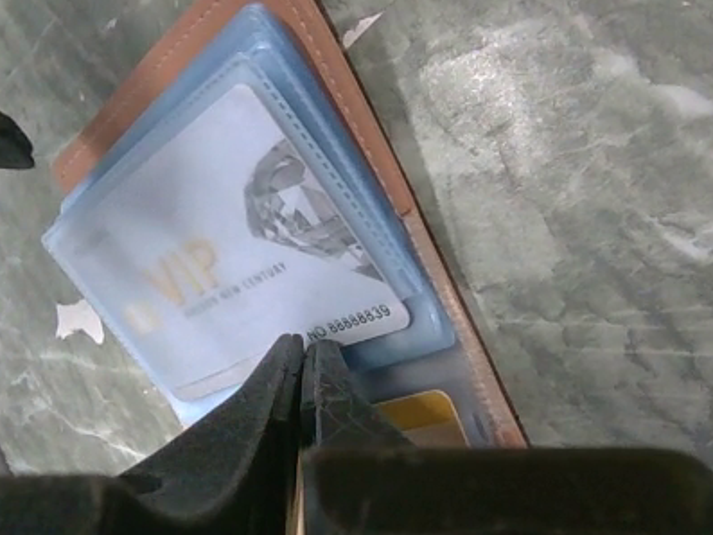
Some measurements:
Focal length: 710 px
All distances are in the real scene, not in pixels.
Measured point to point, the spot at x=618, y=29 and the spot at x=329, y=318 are 0.073 metres apart.
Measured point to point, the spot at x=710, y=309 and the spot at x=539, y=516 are 0.084 metres apart.
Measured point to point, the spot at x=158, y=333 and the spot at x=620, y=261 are 0.113 metres apart.
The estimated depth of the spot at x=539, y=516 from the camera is 0.032 metres.
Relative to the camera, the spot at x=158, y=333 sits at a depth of 0.176 metres.
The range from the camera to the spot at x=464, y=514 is 0.032 metres.
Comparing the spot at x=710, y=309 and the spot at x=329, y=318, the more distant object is the spot at x=329, y=318.
